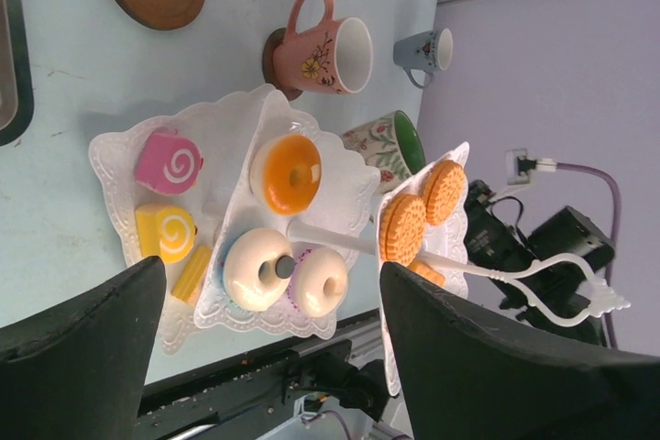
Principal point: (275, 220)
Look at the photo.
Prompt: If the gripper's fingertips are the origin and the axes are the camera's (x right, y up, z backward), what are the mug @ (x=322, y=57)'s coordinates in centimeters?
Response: (5.4, 19.7, -28.1)

